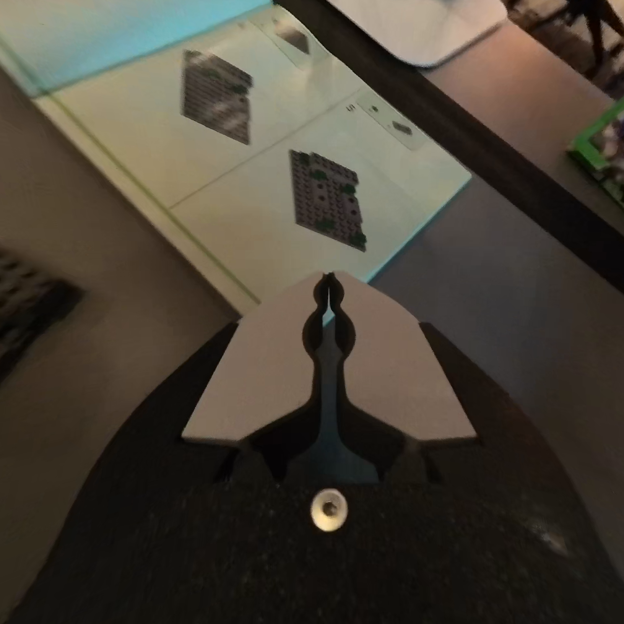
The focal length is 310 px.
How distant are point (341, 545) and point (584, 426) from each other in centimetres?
18.3

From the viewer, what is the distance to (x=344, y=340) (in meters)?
0.102

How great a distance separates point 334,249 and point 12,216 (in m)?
0.157

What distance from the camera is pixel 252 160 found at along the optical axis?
0.585ft

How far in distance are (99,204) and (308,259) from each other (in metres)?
0.111

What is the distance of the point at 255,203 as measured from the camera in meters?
0.171

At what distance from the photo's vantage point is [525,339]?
6.76 inches

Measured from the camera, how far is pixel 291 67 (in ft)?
0.669

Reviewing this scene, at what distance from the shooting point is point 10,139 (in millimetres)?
166

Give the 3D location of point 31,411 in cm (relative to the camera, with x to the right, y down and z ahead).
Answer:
(-11.2, 3.9, 13.3)

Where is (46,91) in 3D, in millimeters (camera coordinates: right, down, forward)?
(-145, -122, 171)

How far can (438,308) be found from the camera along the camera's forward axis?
0.170 meters

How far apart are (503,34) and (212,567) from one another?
0.413 m

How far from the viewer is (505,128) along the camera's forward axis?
22.3 centimetres

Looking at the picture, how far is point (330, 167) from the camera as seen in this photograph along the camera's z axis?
0.186 m

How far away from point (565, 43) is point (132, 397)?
2490mm

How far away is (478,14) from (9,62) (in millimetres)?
356

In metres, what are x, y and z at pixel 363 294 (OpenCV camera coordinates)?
(0.019, -0.007, 0.107)
